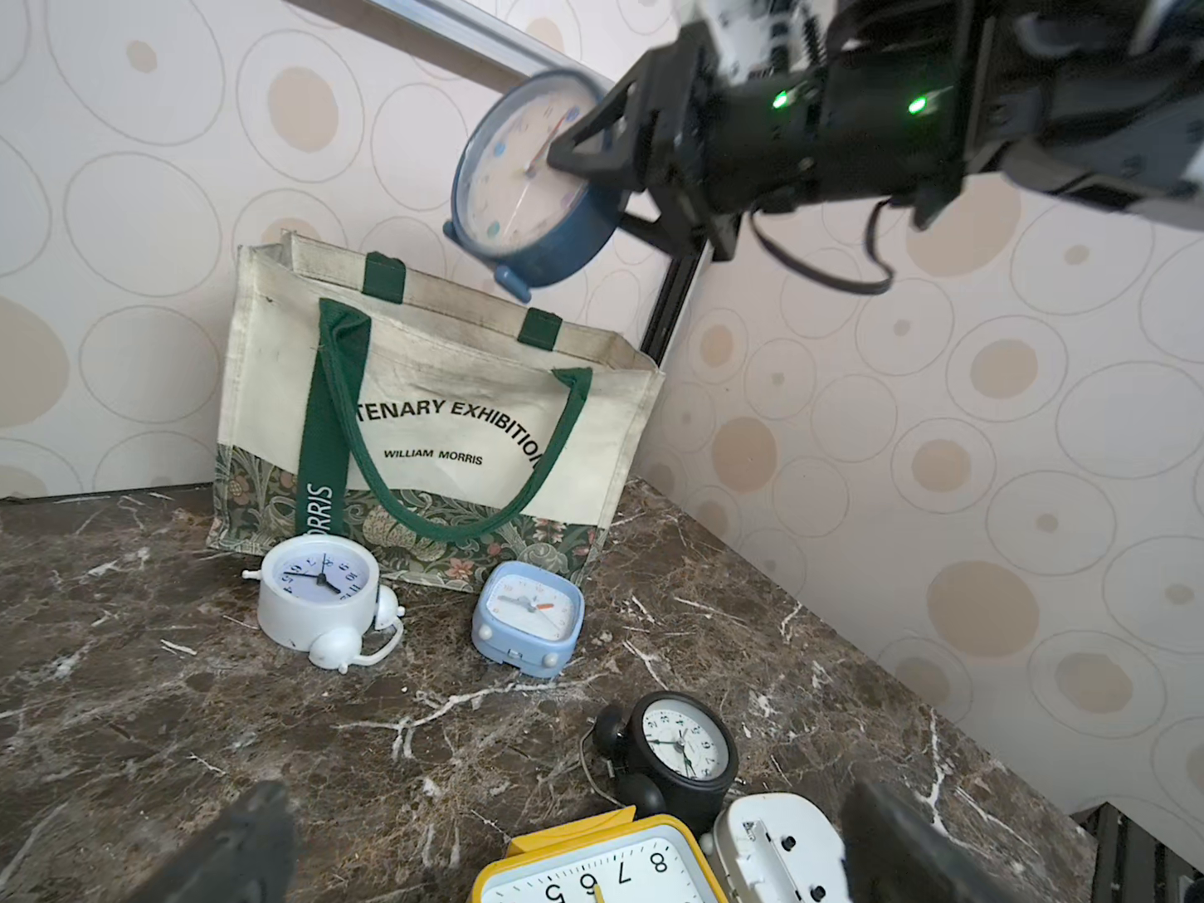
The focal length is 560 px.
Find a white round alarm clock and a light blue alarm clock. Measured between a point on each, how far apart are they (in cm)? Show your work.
White round alarm clock: pixel (323, 596), depth ~ 43.6 cm
Light blue alarm clock: pixel (528, 620), depth ~ 48.1 cm
Difference in the image plane ~ 16.0 cm
Depth difference = 48.1 - 43.6 = 4.5 cm
Distance = sqrt(difference in the image plane**2 + depth difference**2) = sqrt(16.0**2 + 4.5**2) = 16.6 cm
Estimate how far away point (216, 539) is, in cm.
48.0
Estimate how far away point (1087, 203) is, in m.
0.239
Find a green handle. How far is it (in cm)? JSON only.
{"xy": [345, 323], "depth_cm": 37.6}
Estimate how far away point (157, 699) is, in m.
0.357
